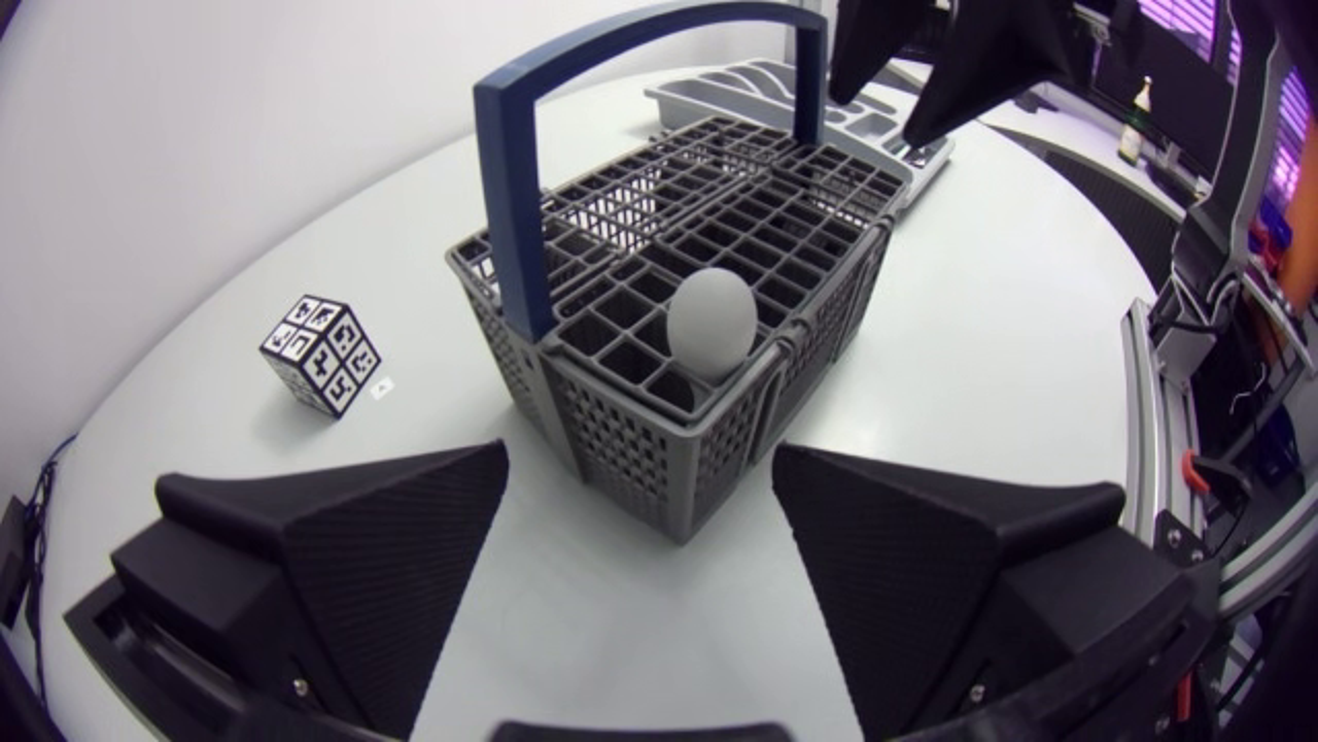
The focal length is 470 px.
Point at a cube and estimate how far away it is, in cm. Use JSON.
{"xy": [326, 353], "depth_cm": 26.5}
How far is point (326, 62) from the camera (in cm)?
41.9
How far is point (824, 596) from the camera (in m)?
0.08
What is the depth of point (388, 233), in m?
0.45
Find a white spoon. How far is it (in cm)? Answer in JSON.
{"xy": [713, 326], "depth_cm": 13.3}
